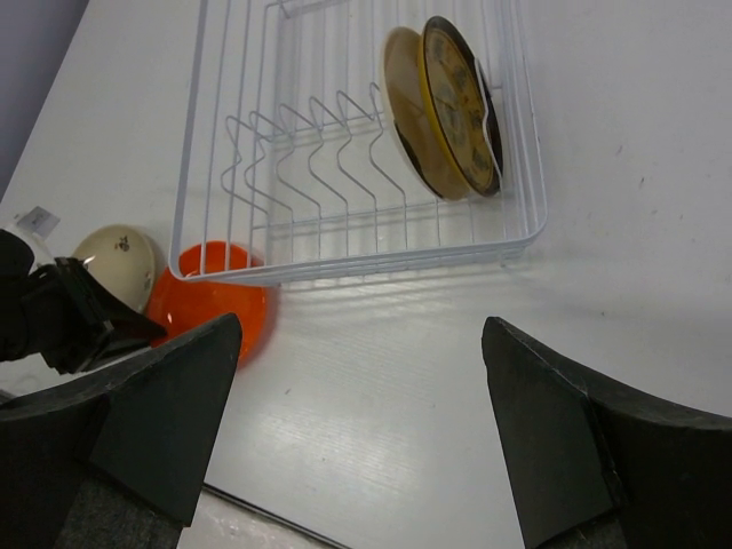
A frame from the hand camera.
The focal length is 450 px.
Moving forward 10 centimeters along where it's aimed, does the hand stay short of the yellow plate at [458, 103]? Yes.
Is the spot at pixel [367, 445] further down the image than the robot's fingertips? Yes.
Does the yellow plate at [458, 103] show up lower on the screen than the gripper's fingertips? No.
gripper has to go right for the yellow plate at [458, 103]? Yes.
